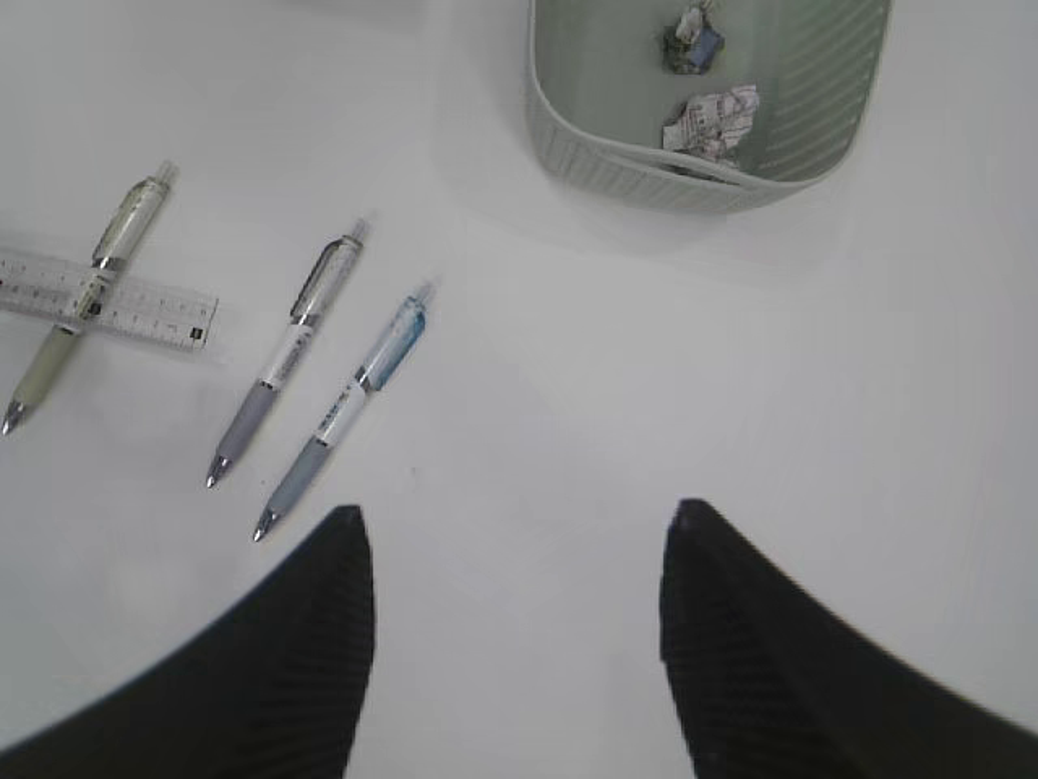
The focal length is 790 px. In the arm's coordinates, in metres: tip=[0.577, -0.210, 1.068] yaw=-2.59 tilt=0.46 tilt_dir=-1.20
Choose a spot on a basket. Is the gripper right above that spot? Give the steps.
Basket: pixel (604, 96)
Spot straight below the gripper: (454, 422)
Error right in the picture: about 0.082 m
Error up in the picture: about 0.176 m
Picture right, in the arm's axes = (cos(yaw), sin(yaw)) = (cos(-2.59), sin(-2.59)) = (-0.852, -0.524)
Picture up, in the arm's axes = (-sin(yaw), cos(yaw)) = (0.524, -0.852)
Move = error right * picture right + error up * picture up = 0.082 * (-0.852, -0.524) + 0.176 * (0.524, -0.852) = (0.022, -0.193) m
Target = tip + move = (0.577, -0.210) + (0.022, -0.193) = (0.599, -0.403) m
Length of the move = sqrt(0.022^2 + (-0.193)^2) = 0.194 m
Lined up (within 0.02 m)? 0.194 >= 0.02, so no
